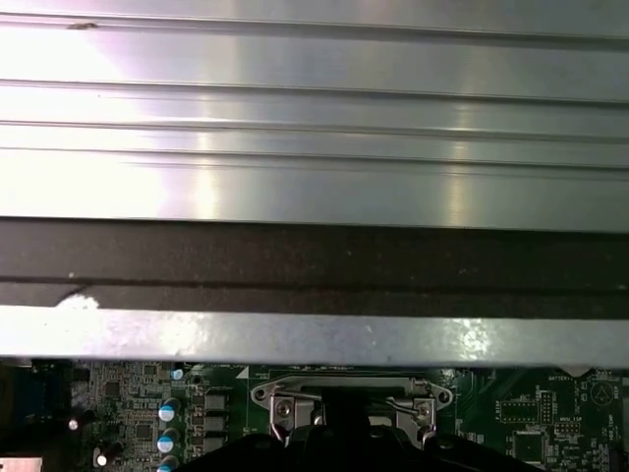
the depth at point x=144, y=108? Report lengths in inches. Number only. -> 8.9
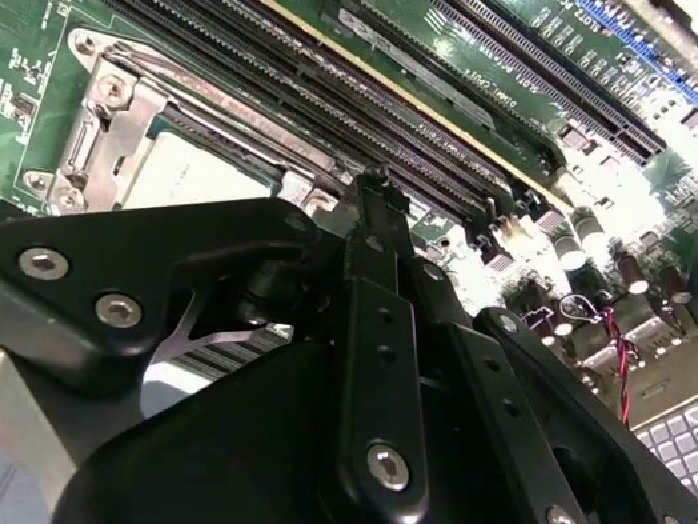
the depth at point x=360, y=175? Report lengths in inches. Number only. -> 5.9
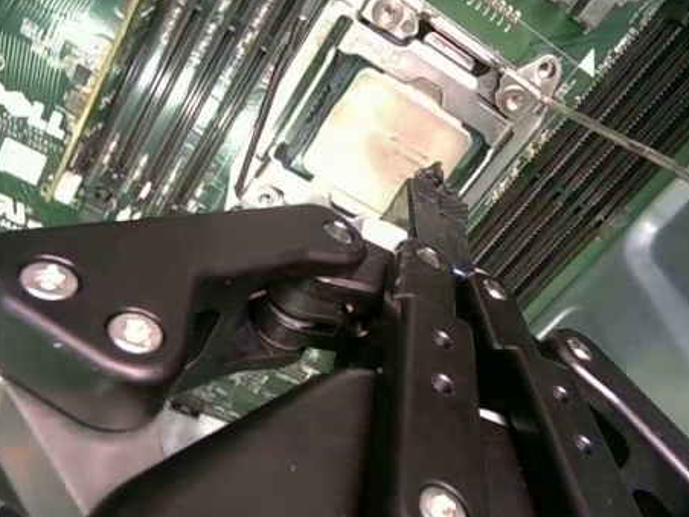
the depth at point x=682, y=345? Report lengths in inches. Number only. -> 6.7
